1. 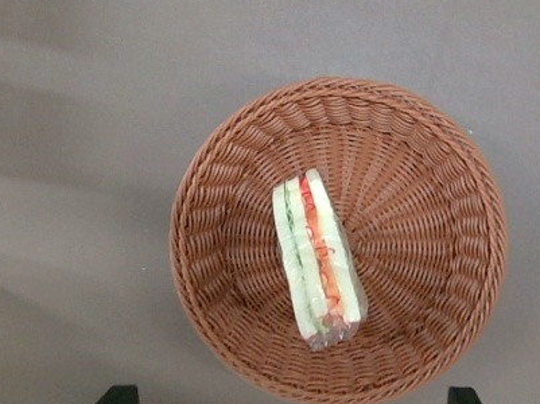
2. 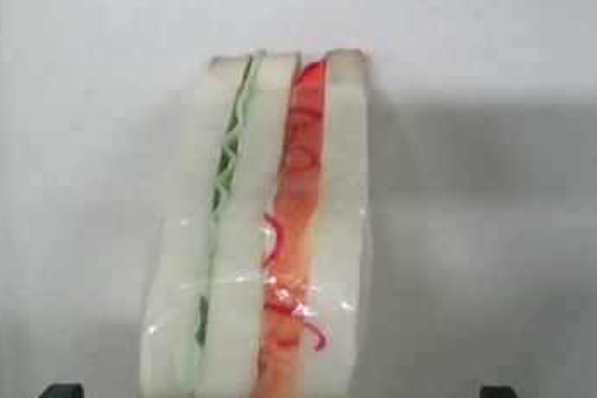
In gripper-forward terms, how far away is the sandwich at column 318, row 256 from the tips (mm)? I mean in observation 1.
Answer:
Estimated 254 mm.
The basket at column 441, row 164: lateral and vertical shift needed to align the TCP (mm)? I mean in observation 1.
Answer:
Needs 108 mm to the right and 56 mm up to point at the basket at column 441, row 164.
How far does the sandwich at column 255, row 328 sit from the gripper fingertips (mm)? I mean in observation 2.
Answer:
About 43 mm from the sandwich at column 255, row 328.
